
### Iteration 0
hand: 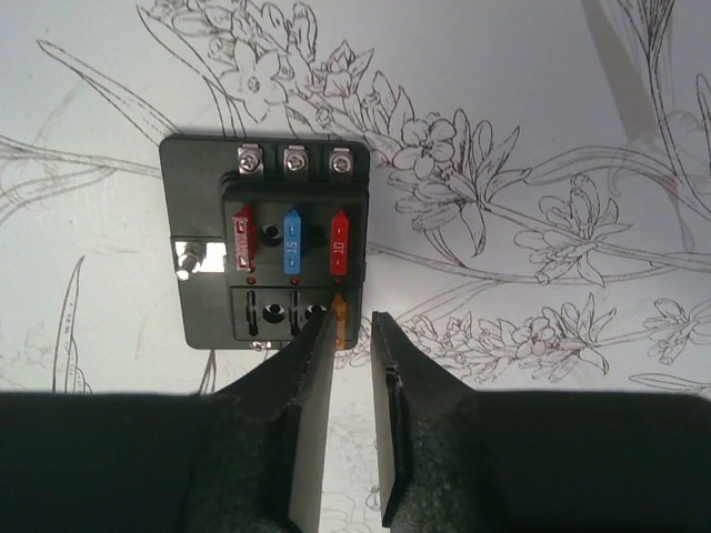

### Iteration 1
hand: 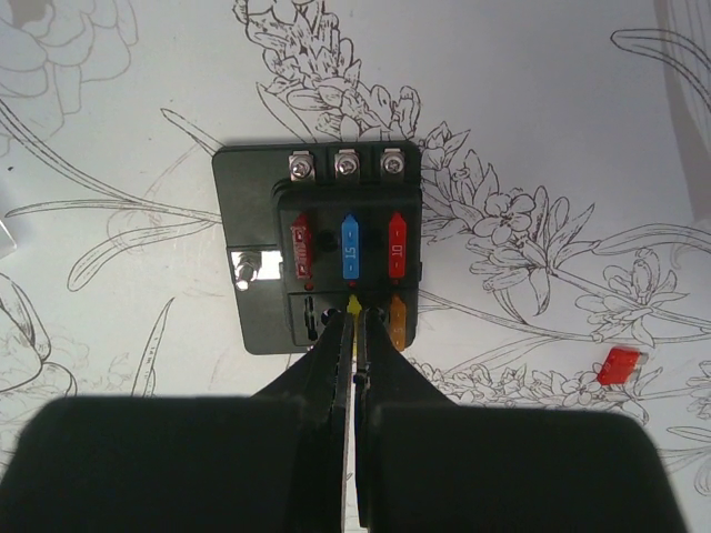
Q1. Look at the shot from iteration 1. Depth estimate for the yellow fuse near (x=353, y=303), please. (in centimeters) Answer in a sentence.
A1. Along the camera's viewing axis, the yellow fuse near (x=353, y=303) is 15.5 centimetres out.

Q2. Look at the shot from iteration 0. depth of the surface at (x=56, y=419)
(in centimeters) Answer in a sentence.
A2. Relative to the camera, the surface at (x=56, y=419) sits at a depth of 3.3 centimetres.

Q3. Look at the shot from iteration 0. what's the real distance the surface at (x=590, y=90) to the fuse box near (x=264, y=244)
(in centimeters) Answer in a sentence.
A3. The real-world distance between the surface at (x=590, y=90) and the fuse box near (x=264, y=244) is approximately 12.5 centimetres.

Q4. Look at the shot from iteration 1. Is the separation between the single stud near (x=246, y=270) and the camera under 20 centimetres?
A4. Yes.

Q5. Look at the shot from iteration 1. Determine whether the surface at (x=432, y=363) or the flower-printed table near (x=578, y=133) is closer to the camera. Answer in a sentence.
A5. For the surface at (x=432, y=363) versus the flower-printed table near (x=578, y=133), closer to the camera is the flower-printed table near (x=578, y=133).

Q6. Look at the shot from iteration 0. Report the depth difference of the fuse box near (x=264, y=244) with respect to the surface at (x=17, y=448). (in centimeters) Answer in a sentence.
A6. The extra depth of the fuse box near (x=264, y=244) over the surface at (x=17, y=448) is 11.9 centimetres.

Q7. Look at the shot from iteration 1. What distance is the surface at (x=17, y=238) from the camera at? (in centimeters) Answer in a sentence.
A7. The surface at (x=17, y=238) has a depth from the camera of 16.0 centimetres.

